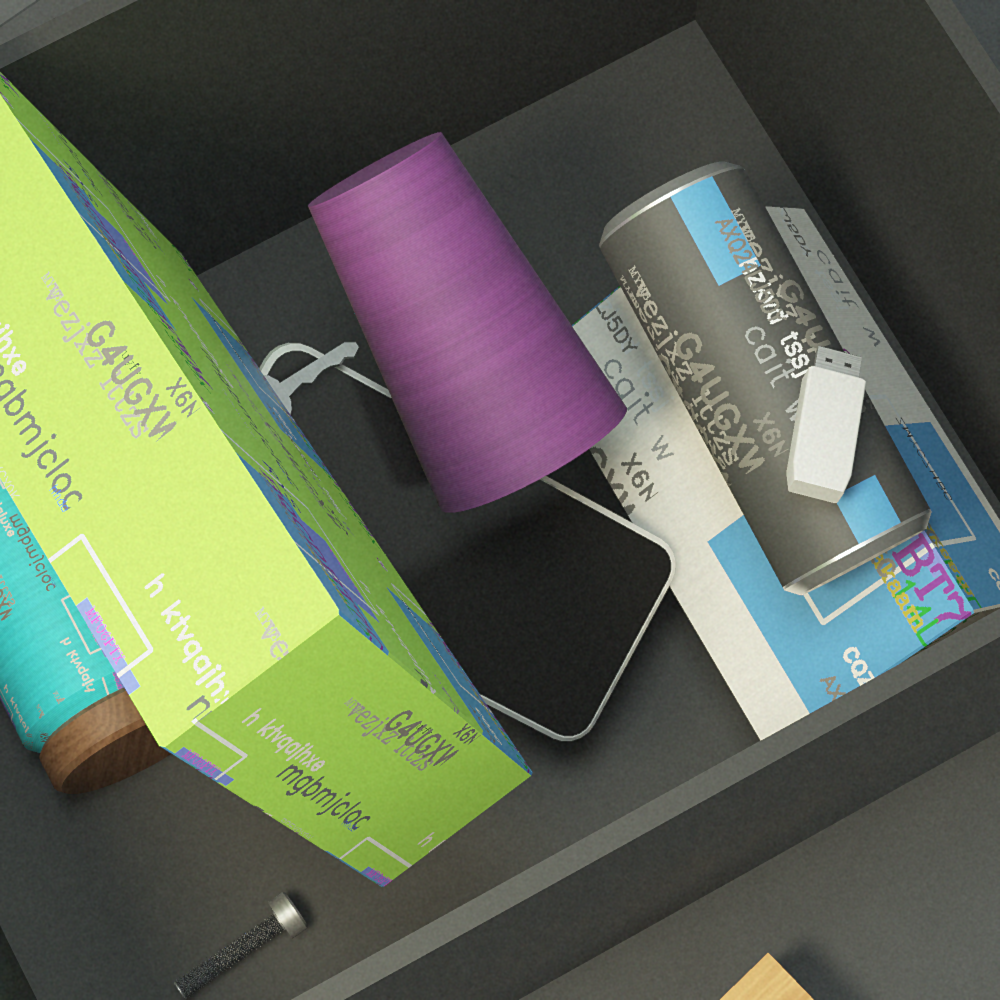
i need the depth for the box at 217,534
approx. 710 mm
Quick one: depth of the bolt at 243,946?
approx. 965 mm
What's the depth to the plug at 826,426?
approx. 855 mm
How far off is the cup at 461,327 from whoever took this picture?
approx. 860 mm
